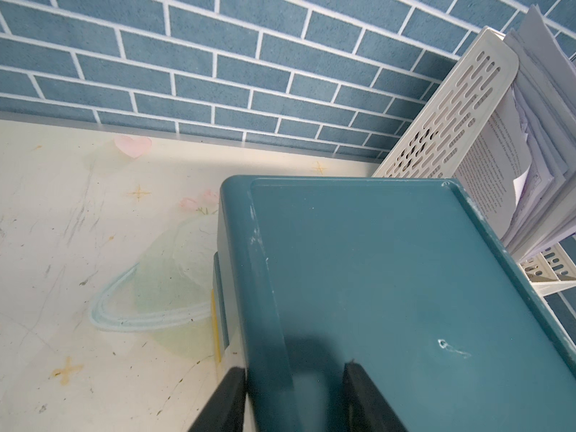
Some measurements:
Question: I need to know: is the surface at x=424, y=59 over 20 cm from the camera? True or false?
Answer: true

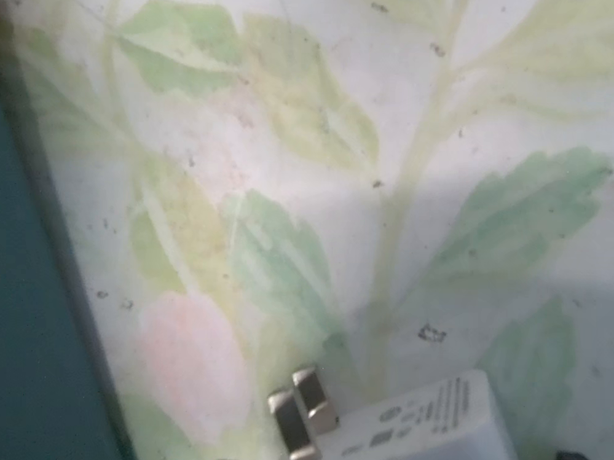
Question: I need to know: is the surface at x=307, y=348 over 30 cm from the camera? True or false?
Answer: false

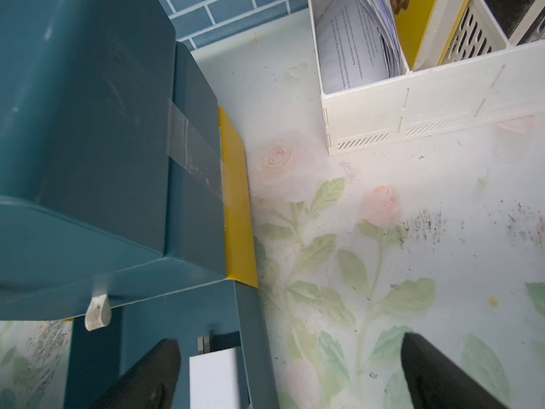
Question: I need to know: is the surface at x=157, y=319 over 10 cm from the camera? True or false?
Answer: true

